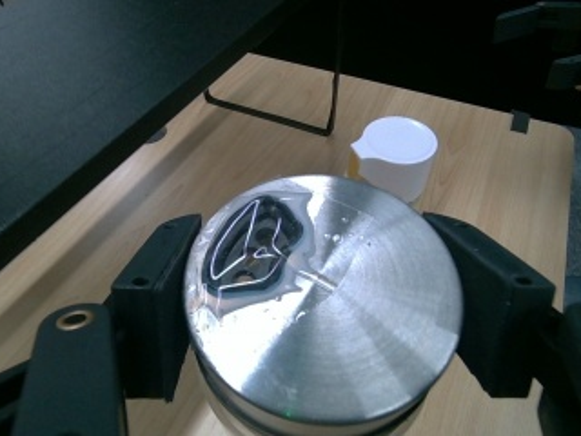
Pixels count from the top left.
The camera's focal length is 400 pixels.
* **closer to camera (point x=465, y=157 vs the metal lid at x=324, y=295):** the metal lid at x=324, y=295
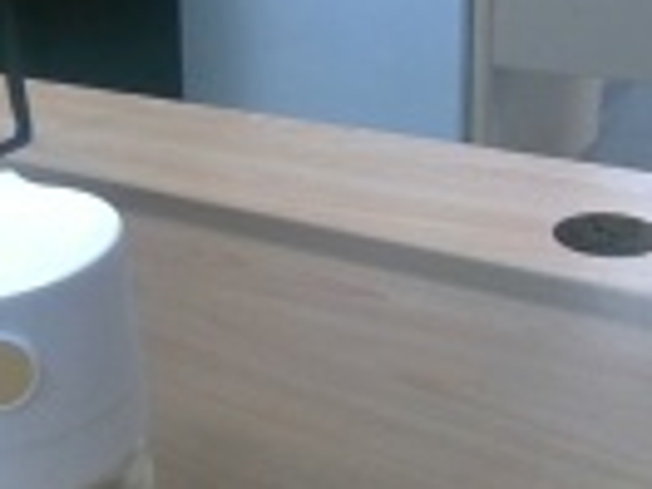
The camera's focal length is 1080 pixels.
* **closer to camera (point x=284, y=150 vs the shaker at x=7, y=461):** the shaker at x=7, y=461
